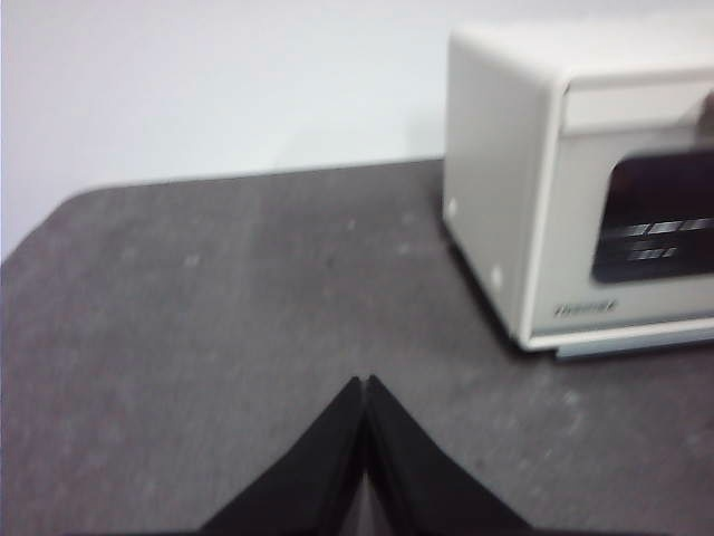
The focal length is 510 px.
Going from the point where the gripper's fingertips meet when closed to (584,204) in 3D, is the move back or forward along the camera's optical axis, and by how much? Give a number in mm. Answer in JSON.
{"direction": "forward", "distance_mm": 165}

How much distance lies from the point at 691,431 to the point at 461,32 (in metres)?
0.32

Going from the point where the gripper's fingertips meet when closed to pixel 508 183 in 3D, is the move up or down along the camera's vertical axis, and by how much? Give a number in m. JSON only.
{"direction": "up", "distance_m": 0.084}

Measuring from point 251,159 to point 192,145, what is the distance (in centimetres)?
8.2

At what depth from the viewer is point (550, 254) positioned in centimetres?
30.4

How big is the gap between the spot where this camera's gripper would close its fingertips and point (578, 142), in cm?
20.4

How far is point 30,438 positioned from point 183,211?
353 millimetres

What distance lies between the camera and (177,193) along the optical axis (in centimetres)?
69.0

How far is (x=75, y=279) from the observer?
50.7 cm

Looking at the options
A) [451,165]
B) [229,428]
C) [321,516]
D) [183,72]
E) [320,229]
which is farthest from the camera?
[183,72]

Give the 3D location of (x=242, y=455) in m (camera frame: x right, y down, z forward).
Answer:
(-0.076, 0.115, 0.314)

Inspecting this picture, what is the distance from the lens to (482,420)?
32.6 centimetres

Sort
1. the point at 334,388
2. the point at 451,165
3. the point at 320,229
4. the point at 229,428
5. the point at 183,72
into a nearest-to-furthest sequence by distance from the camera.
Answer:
the point at 229,428 < the point at 334,388 < the point at 451,165 < the point at 320,229 < the point at 183,72

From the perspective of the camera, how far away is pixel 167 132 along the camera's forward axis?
2.302 ft

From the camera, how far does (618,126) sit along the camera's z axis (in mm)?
263

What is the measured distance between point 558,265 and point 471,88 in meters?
0.15

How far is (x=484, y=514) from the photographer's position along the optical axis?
0.07m

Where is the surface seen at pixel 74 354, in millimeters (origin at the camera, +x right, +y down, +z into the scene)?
(-233, 69, 407)

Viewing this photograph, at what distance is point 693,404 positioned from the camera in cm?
32.7

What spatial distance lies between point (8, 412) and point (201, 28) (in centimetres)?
49.7

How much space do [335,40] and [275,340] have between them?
1.461 feet

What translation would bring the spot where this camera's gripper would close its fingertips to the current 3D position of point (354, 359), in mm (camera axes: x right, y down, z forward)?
(-10, 39, 260)

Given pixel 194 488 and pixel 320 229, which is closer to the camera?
pixel 194 488

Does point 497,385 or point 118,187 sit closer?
point 497,385

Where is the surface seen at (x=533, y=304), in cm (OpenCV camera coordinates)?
(10.8, 2.3, 32.5)

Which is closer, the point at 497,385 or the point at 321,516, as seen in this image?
the point at 321,516

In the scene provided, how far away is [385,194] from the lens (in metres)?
0.65
